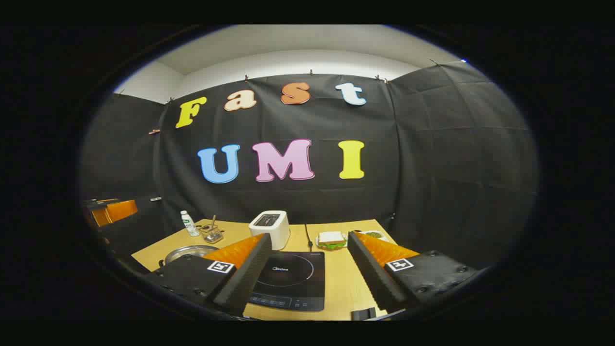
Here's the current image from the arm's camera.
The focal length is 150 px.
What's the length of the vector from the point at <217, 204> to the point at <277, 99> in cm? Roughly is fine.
About 92 centimeters.

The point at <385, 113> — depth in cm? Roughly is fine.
About 83 centimeters.

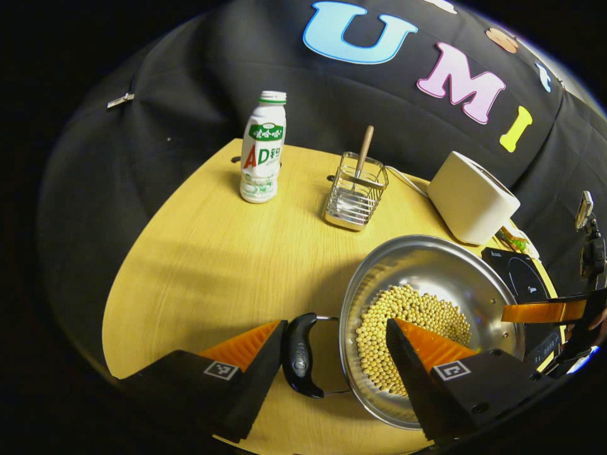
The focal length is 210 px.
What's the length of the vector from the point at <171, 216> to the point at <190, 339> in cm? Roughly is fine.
About 20 centimeters.

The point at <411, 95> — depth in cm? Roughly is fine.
About 44 centimeters.

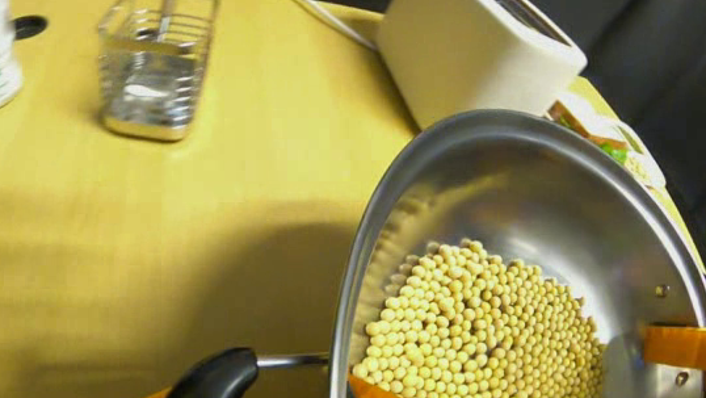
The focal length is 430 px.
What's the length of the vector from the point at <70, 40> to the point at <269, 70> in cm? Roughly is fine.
About 22 centimeters.

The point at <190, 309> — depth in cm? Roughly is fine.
About 23 centimeters.

